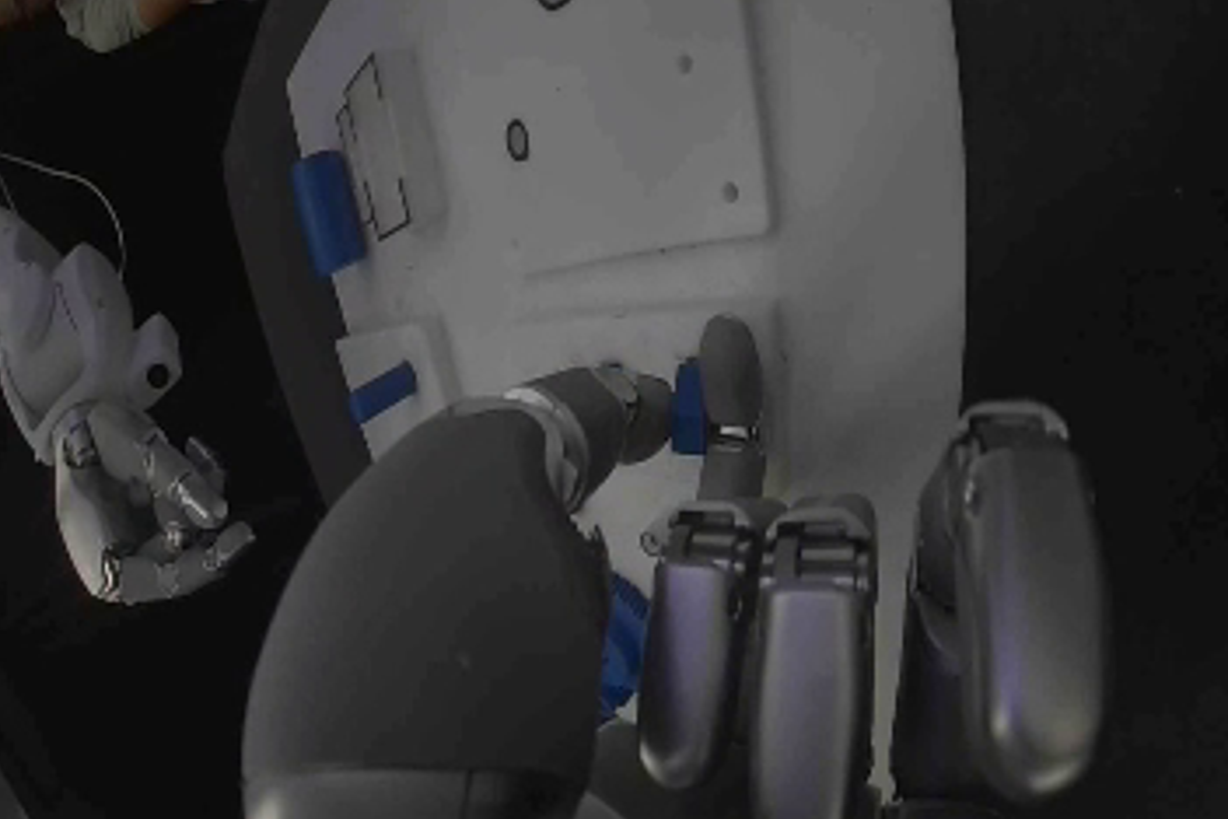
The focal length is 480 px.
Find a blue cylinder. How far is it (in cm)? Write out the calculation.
Position in the image: (323, 187)
Edges: (315, 156), (342, 269)
Size in pixels = √((342 - 315)² + (269 - 156)²) = 116 px
Real size ≈ 5.8 cm
Depth = focal length × real size / size in pixels = 480 × 5.8 / 116 = 24.0 cm
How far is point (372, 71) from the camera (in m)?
0.167
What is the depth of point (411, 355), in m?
0.251
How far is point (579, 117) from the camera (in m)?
0.135
